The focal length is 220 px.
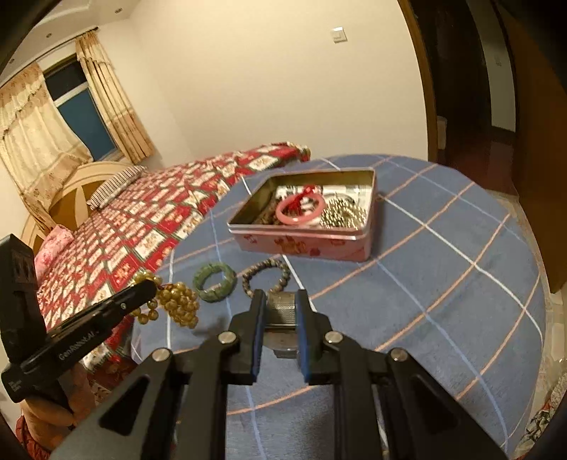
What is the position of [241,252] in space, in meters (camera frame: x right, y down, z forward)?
(-0.054, 0.017, 0.328)

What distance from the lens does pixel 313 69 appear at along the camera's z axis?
3.479ft

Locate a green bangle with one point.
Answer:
(214,281)

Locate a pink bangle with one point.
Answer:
(301, 209)

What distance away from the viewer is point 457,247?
19.4 centimetres

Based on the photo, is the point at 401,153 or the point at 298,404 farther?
the point at 401,153

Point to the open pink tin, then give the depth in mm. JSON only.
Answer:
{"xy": [305, 244], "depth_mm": 262}

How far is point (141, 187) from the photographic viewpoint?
3.869 ft

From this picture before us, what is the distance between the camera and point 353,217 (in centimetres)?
27.8

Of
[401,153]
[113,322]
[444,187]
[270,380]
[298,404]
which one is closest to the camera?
[113,322]

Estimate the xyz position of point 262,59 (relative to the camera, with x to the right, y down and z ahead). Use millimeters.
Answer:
(-103, -1301, 1141)

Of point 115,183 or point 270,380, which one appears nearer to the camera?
point 270,380

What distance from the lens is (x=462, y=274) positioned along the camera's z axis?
170mm

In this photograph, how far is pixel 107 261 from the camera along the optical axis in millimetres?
488

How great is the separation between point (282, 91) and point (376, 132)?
71.7cm

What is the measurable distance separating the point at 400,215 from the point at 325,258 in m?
0.130

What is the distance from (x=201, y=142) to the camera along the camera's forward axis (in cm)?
205.8

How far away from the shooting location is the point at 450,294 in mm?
163

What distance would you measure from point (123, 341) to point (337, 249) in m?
0.428

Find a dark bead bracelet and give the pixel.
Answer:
(267, 275)

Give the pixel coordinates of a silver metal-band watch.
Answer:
(280, 306)

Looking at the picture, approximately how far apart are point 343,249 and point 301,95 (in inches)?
56.56
